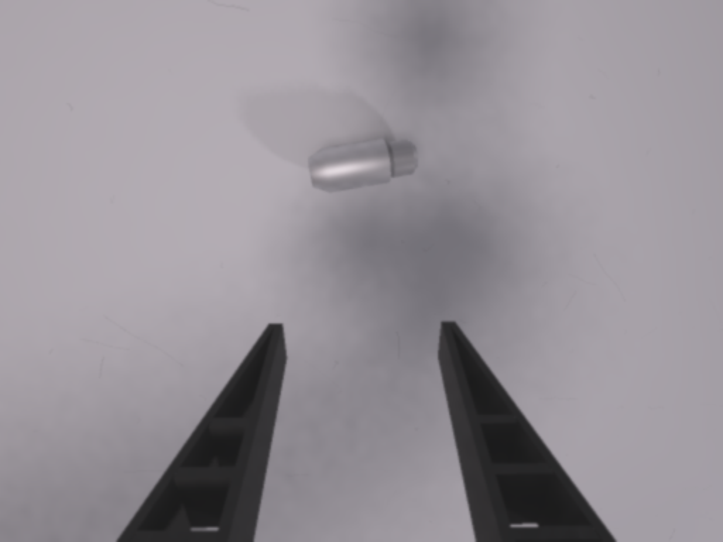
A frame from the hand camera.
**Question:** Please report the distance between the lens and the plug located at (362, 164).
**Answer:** 0.199m

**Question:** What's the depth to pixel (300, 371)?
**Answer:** 0.266m

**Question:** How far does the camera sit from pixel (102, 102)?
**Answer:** 0.186m

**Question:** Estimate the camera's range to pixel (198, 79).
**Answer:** 0.189m

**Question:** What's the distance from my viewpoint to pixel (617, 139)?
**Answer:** 0.239m

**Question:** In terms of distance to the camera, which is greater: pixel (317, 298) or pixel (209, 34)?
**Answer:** pixel (317, 298)

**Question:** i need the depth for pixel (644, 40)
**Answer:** 0.218m

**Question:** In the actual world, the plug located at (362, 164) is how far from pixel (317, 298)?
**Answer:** 0.082m

